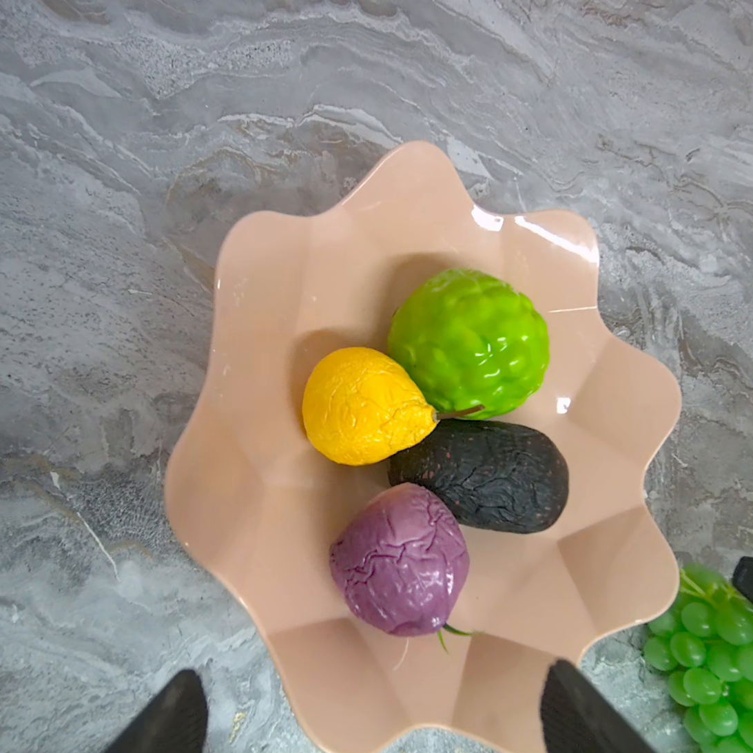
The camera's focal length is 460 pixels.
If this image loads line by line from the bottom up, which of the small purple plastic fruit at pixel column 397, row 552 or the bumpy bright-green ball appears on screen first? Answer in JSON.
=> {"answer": "the small purple plastic fruit"}
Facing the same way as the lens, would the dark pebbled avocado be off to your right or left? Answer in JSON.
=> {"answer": "right"}
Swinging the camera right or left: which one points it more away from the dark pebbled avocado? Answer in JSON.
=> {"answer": "left"}
